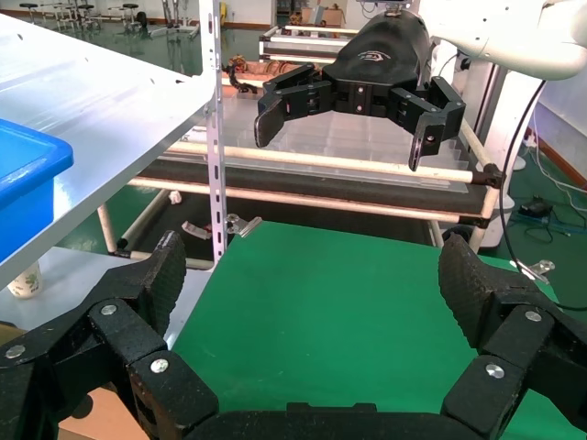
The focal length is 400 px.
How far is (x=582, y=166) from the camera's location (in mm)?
2949

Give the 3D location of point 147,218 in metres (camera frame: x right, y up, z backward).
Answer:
(-0.553, 0.005, -1.506)

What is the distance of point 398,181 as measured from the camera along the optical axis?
103.9 centimetres

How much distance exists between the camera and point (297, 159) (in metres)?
1.003

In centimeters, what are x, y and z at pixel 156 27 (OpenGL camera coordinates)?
(-188.7, 265.7, -548.4)

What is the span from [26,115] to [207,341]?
0.363m

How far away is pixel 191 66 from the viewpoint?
16.168ft

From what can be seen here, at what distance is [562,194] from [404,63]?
3.168 metres

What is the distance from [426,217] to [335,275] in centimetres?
43.7

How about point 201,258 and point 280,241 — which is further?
point 201,258

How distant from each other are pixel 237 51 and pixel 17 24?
4670mm

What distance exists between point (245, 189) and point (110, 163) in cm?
66.4

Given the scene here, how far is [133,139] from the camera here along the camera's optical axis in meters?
0.461

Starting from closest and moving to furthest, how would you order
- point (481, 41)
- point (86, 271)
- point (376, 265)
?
point (481, 41), point (376, 265), point (86, 271)

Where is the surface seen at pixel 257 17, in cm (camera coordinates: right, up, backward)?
(-46.7, 260.3, -514.3)

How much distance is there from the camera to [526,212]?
2584 mm

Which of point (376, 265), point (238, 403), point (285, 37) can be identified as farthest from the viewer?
point (285, 37)

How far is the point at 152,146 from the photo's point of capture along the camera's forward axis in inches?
17.60

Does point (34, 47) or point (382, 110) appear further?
point (34, 47)

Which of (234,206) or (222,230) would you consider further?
(234,206)

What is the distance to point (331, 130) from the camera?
1274mm

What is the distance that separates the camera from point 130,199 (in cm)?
219.7

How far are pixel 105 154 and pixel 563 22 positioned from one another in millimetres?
585
